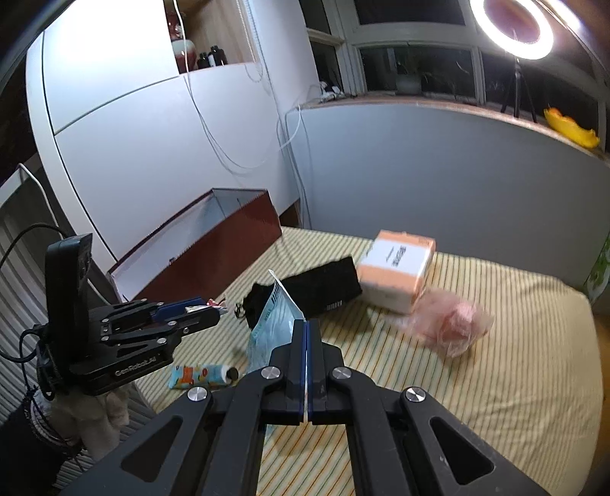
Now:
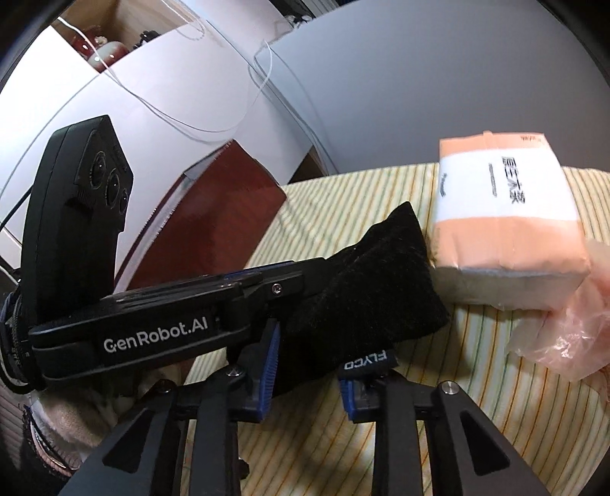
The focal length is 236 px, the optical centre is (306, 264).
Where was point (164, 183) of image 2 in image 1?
[194, 190]
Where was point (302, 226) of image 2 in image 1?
[290, 255]
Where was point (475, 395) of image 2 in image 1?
[365, 342]
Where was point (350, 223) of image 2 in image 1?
[319, 259]
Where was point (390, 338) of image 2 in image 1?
[330, 294]
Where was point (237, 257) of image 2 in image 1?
[245, 260]
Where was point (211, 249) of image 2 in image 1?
[234, 250]
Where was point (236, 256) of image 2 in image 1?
[244, 260]
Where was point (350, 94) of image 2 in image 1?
[342, 171]
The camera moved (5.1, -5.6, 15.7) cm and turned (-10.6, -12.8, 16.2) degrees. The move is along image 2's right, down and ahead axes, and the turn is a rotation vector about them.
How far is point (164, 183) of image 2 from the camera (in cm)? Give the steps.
In image 1: (194, 190)
Lens distortion: too large to triangulate
Depth ≈ 34.4 cm
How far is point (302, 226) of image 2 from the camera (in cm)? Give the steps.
In image 1: (290, 255)
Lens distortion: small
Without the rotation = (290, 255) rotated by (10.6, 12.8, -16.2) degrees = (334, 208)
Disparity in x = 334 − 302 = 32 px
Pixels from centre = 334 − 306 = 28 px
Depth = (focal length × move right − pixels from centre × move ahead) ÷ disparity = (236 × 5.1 − 28 × 15.7) ÷ 32 = (1203.6 − 439.6) ÷ 32 = 764 ÷ 32 = 23.9 cm
